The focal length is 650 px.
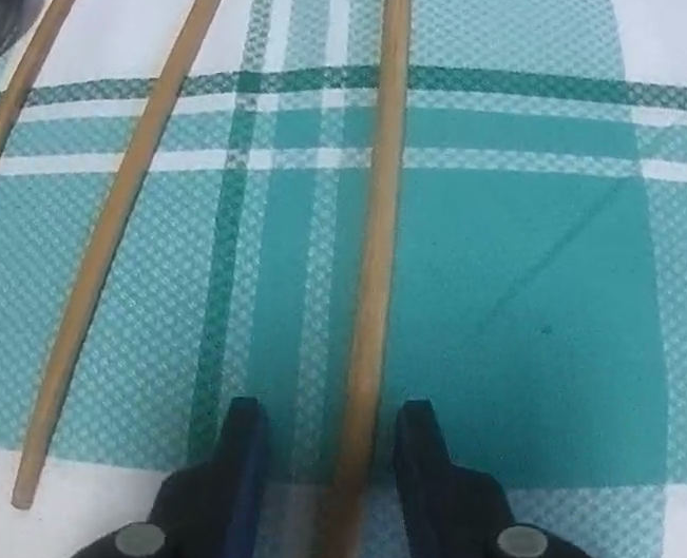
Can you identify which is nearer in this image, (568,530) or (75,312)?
(568,530)

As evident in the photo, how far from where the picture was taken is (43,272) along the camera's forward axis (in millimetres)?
144

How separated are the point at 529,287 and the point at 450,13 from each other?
0.08 m

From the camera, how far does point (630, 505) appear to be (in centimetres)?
11.7

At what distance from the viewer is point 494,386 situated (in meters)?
0.13

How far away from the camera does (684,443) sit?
120mm

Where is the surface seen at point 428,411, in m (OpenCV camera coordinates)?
(0.016, 0.024, 0.116)

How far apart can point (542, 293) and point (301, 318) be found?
0.05 m

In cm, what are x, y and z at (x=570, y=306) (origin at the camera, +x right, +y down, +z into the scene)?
(4.8, 0.6, 13.2)

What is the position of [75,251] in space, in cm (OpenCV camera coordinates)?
(-6.4, -0.6, 14.5)

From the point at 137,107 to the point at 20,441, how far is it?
88 mm

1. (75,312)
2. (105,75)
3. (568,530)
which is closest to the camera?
(568,530)

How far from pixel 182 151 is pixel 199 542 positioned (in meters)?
0.10

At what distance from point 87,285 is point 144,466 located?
0.04 metres

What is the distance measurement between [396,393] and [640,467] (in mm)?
53

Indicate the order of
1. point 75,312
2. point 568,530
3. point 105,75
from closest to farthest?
point 568,530, point 75,312, point 105,75

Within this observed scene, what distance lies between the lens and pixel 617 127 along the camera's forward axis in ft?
0.48

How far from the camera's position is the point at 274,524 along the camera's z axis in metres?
0.12

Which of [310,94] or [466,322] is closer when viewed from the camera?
[466,322]

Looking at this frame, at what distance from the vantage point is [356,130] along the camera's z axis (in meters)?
0.15

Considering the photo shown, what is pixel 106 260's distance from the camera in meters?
0.14

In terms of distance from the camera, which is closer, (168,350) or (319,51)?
(168,350)

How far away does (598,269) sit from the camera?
5.28 inches
